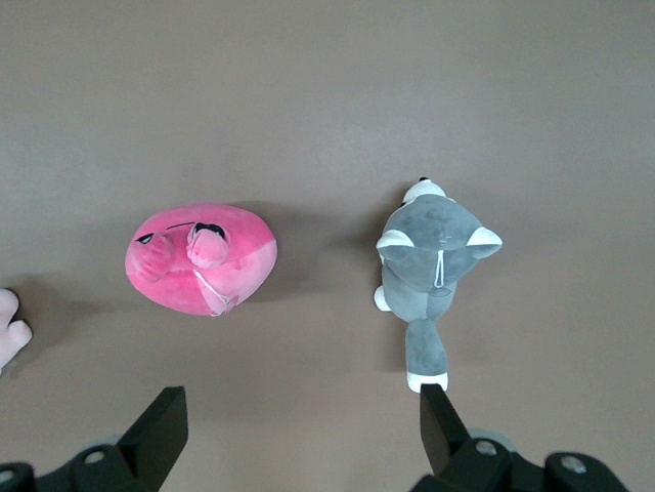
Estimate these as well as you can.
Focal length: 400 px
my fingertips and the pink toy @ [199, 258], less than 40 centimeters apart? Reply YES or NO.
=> YES
